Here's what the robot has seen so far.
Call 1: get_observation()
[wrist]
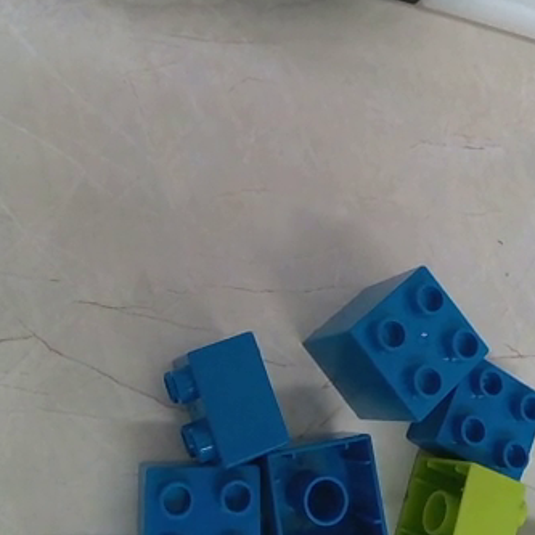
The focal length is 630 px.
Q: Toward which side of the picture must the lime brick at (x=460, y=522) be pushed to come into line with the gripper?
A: left
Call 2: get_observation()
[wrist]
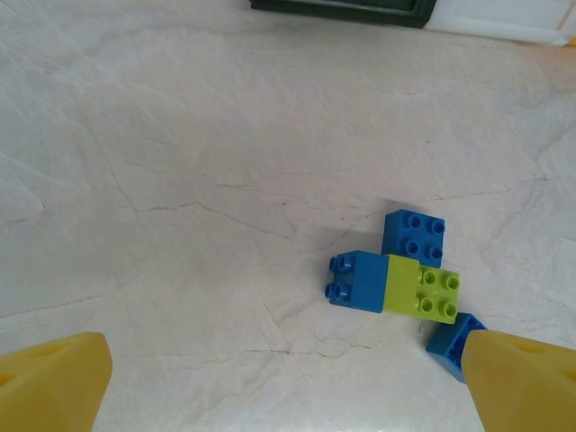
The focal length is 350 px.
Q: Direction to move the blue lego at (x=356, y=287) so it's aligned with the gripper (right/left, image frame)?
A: left
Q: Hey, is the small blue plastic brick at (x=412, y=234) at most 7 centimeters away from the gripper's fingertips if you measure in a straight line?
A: No
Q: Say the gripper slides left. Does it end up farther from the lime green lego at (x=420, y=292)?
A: Yes
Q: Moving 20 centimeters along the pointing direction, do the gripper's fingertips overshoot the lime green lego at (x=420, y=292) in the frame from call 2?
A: Yes
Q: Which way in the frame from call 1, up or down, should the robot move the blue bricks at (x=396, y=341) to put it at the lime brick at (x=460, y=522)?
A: down
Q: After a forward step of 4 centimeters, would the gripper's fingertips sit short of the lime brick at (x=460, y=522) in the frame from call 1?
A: Yes
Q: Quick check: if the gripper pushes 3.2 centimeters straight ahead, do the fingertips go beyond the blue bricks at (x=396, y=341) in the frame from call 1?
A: No
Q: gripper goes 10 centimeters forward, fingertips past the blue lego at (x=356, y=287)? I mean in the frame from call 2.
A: Yes
